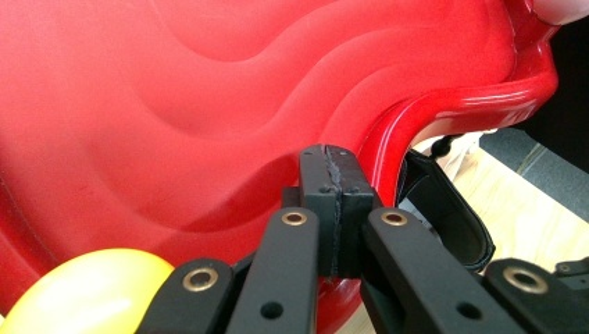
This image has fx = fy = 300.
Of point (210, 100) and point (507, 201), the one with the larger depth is point (507, 201).
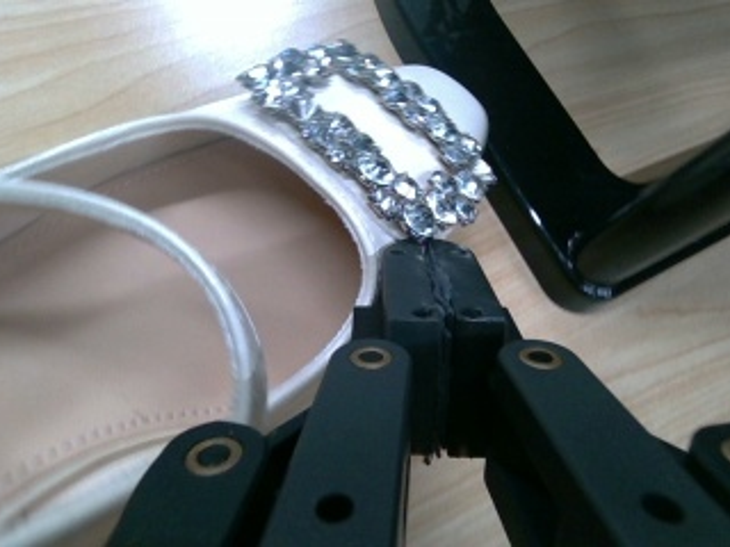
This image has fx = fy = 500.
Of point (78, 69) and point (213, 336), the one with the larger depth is point (78, 69).
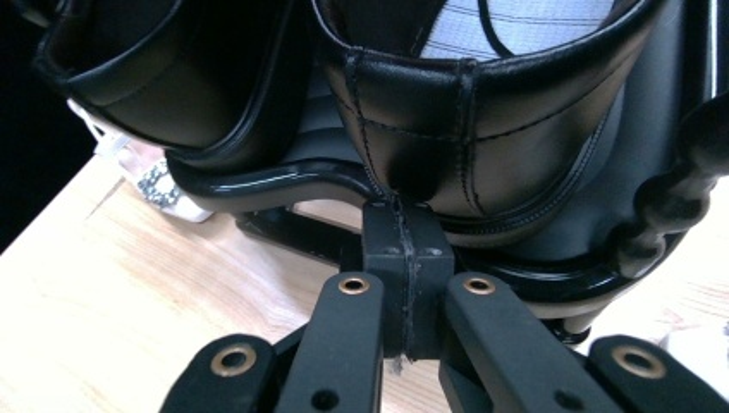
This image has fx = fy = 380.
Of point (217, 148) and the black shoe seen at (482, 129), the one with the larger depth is point (217, 148).
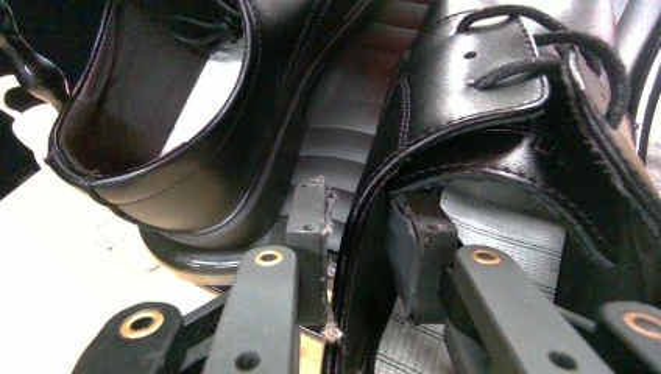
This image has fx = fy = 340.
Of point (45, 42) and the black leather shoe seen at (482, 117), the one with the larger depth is point (45, 42).
